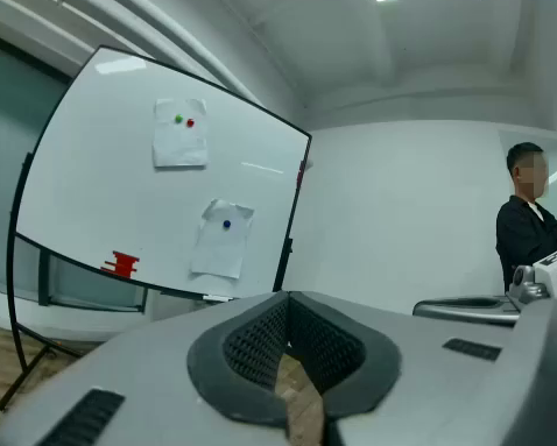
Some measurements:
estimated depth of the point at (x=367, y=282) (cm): 129
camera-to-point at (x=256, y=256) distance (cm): 77
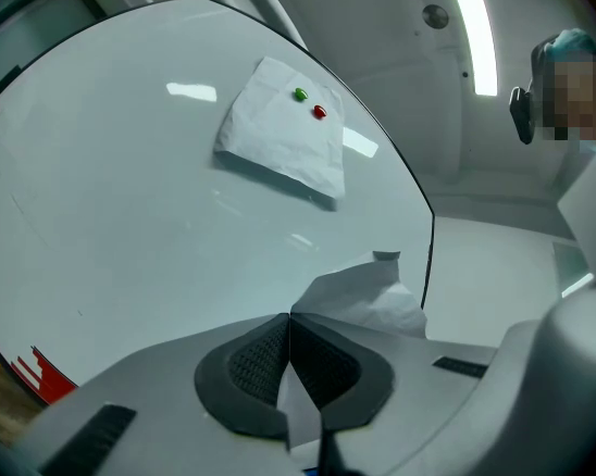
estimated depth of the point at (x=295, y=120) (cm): 24
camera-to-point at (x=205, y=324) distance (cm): 15
